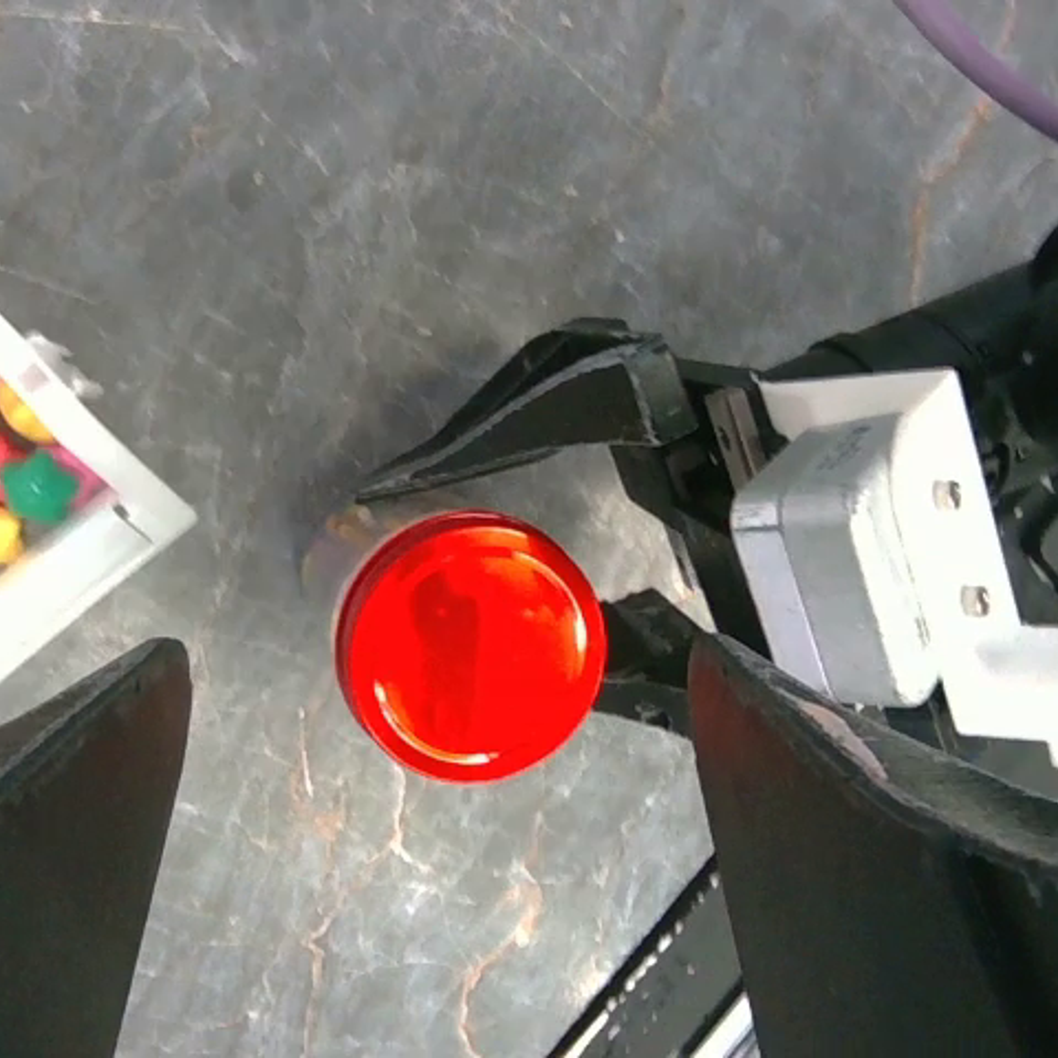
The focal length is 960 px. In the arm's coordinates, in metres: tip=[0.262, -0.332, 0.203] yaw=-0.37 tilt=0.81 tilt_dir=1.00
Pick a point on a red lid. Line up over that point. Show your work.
Red lid: pixel (468, 633)
Spot straight below the gripper: (380, 589)
Offset right in the image ≈ 0.020 m
Offset up in the image ≈ -0.011 m
Image right, in the arm's axes = (cos(yaw), sin(yaw)) = (cos(-0.37), sin(-0.37)) = (0.932, -0.362)
Image up, in the arm's axes = (-sin(yaw), cos(yaw)) = (0.362, 0.932)
Move = offset right × image right + offset up × image up = 0.020 × (0.932, -0.362) + (-0.011) × (0.362, 0.932) = (0.015, -0.017) m
Goal = tip + move = (0.262, -0.332) + (0.015, -0.017) = (0.277, -0.349) m
Distance to move = √(0.015² + (-0.017)²) = 0.023 m
Lined up already (within 0.02 m)? 0.023 ≥ 0.02, so no
